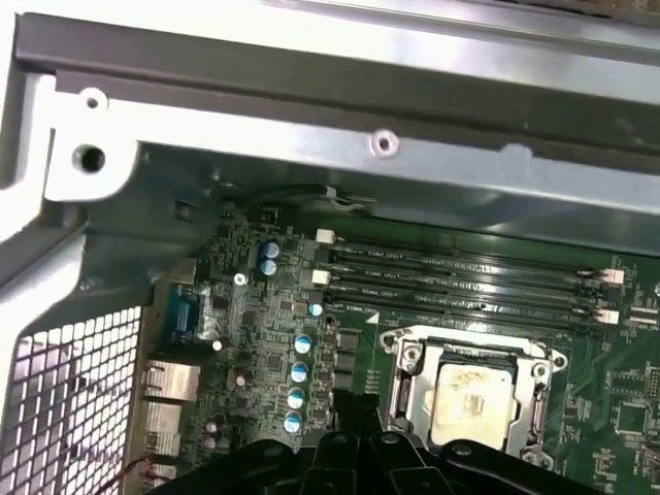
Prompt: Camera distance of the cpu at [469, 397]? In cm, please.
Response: 21.1 cm

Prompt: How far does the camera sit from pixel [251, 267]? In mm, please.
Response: 217 mm

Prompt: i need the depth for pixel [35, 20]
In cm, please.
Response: 6.8 cm

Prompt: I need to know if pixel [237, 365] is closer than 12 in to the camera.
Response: Yes

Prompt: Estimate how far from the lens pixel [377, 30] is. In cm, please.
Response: 24.4 cm

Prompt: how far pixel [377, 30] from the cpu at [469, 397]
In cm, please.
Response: 21.5 cm

